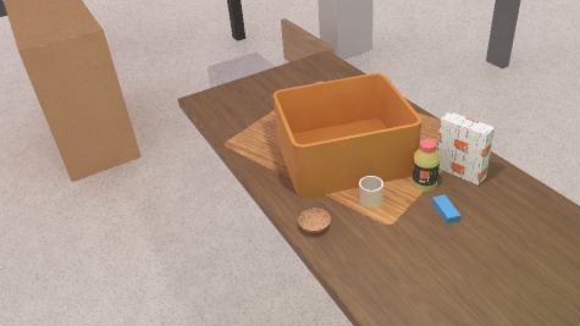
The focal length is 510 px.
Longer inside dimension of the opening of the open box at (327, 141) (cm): 25.1 cm
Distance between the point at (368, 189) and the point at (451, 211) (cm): 16.6 cm
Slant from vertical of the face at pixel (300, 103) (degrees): 0 degrees
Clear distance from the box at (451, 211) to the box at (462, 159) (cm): 7.9 cm
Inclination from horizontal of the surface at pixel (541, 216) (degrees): 0 degrees
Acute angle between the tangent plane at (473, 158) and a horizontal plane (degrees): 90 degrees
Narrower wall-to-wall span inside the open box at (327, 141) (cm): 21.8 cm
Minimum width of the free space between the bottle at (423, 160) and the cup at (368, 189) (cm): 7.3 cm
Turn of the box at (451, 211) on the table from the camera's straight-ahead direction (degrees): 11 degrees
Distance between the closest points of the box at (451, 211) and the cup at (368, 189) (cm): 9.5 cm
